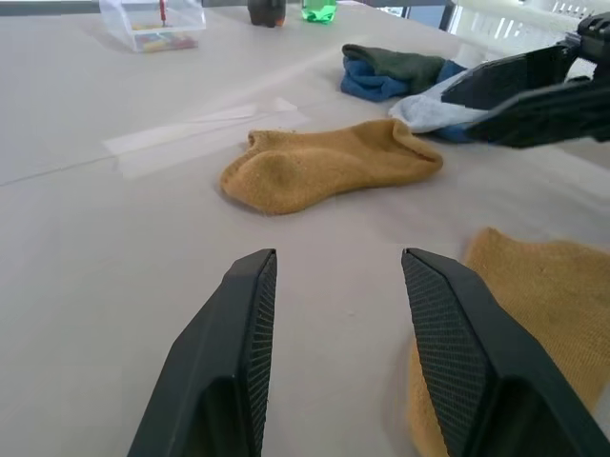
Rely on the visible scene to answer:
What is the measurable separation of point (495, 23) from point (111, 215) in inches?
15.59

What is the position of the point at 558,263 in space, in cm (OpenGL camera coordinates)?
(14.5, -1.6, -21.1)

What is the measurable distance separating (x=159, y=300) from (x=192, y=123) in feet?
0.623

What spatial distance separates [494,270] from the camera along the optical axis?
0.203 m

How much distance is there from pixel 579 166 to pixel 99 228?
38.7cm

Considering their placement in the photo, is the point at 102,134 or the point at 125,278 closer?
the point at 125,278

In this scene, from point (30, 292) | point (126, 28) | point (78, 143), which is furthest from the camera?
point (126, 28)

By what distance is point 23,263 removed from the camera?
0.593 ft

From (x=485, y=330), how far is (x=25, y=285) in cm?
19.2

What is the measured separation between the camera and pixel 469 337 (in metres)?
0.064

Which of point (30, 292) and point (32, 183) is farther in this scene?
point (32, 183)

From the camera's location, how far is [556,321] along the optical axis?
0.180 meters

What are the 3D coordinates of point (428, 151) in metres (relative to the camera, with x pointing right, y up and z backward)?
(0.096, 0.063, -0.288)

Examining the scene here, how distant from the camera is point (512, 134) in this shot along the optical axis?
0.696ft

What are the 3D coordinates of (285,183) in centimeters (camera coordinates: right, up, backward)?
(-1.1, 3.2, -24.1)

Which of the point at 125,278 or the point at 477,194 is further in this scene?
the point at 477,194

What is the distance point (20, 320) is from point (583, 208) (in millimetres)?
356

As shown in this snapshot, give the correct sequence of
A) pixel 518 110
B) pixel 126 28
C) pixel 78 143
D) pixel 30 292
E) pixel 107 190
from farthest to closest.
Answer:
pixel 126 28 > pixel 78 143 > pixel 107 190 > pixel 518 110 > pixel 30 292

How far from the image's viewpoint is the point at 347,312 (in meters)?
0.180

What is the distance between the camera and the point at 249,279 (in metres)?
0.079

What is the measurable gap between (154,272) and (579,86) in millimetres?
236

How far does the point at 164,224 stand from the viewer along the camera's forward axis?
214mm

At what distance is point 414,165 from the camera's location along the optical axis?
281mm
